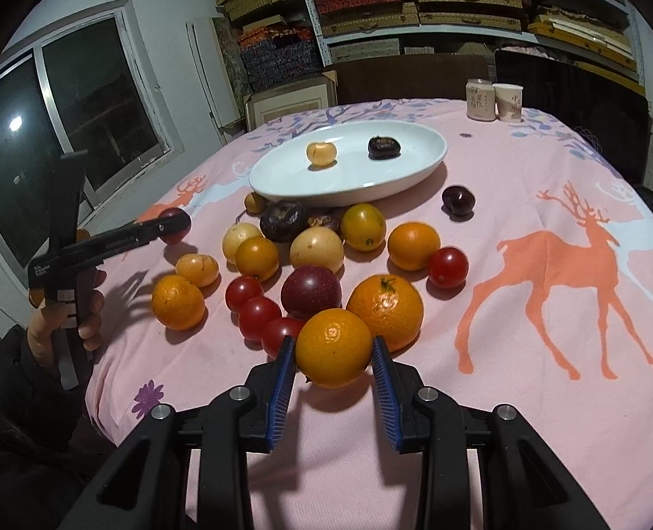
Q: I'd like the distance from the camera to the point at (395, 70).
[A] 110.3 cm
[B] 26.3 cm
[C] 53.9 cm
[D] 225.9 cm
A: [A] 110.3 cm
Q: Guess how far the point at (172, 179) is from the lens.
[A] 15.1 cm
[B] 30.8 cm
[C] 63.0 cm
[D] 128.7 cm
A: [D] 128.7 cm
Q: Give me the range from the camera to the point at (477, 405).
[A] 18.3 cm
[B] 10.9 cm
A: [B] 10.9 cm
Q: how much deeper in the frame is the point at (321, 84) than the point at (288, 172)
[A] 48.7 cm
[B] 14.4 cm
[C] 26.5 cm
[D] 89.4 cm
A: [D] 89.4 cm
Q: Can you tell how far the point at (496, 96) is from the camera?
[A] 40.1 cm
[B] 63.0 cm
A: [A] 40.1 cm
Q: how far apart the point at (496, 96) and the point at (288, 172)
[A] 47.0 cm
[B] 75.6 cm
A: [A] 47.0 cm
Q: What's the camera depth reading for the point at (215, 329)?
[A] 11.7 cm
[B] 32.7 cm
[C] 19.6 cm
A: [C] 19.6 cm
